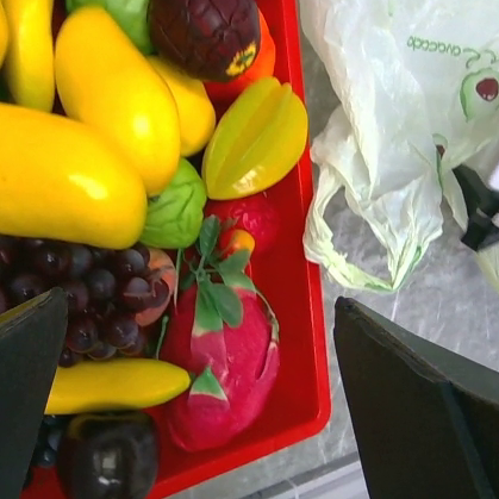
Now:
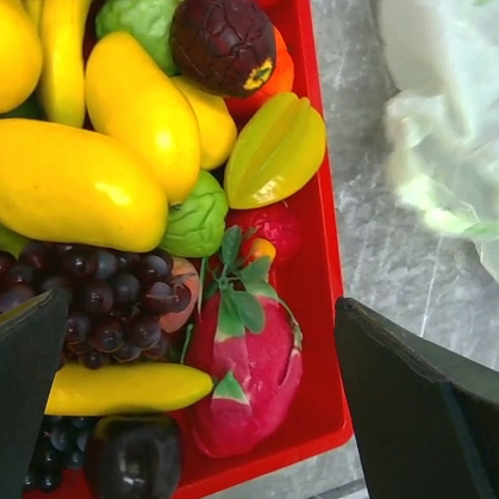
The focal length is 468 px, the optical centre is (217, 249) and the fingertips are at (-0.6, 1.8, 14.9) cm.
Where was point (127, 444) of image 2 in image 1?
[102, 444]
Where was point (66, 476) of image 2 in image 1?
[36, 475]
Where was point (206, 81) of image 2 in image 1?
[186, 64]
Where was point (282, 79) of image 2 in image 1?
[264, 62]
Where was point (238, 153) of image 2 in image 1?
[218, 140]
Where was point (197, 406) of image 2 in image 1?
[173, 402]
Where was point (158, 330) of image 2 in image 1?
[135, 327]
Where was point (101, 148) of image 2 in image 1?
[75, 136]
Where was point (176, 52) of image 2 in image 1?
[155, 32]
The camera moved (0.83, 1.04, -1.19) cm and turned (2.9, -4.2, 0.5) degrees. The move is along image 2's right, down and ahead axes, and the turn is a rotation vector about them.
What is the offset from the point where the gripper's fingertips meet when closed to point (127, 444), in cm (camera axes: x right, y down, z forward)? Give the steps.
In image 1: (102, 444)
Lens distortion: small
Corrected for the turn = (102, 444) rotated by (-2.9, 4.2, -0.5) degrees = (137, 470)
Disparity in y = 470 - 444 = 26 px
Pixels from centre = 470 - 249 = 221 px
Depth = (focal length * move down - pixels from centre * move ahead) / disparity = (468 * 1.04 - 221 * (-1.19)) / 26 = (486.72 - (-262.99)) / 26 = 749.71 / 26 = 28.8 cm
Right of the camera = (x - centre x) * depth / focal length = (127 - 217) * 28.8 / 468 = -5.5 cm
Down from the camera = (y - centre y) * depth / focal length = (444 - 249) * 28.8 / 468 = 12.0 cm
Offset = (right, down, depth) - fingertips = (-5.5, 12.0, 28.8) - (-0.6, 1.8, 14.9) = (-4.9, 10.2, 13.9) cm
Between the fingers? no
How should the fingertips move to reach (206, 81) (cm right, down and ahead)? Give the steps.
In image 1: (186, 64)
Lens distortion: small
Corrected for the turn = (186, 64) rotated by (-2.9, 4.2, -0.5) degrees = (219, 91)
Disparity in x = 219 - 206 = 13 px
Pixels from centre = 219 - 217 = 2 px
Depth = (focal length * move right - pixels from centre * move ahead) / disparity = (468 * 0.83 - 2 * (-1.19)) / 13 = (388.44 - (-2.38)) / 13 = 390.82 / 13 = 30.1 cm
Right of the camera = (x - centre x) * depth / focal length = (206 - 217) * 30.1 / 468 = -0.7 cm
Down from the camera = (y - centre y) * depth / focal length = (81 - 249) * 30.1 / 468 = -10.8 cm
Offset = (right, down, depth) - fingertips = (-0.7, -10.8, 30.1) - (-0.6, 1.8, 14.9) = (-0.1, -12.6, 15.2) cm
Between the fingers? no
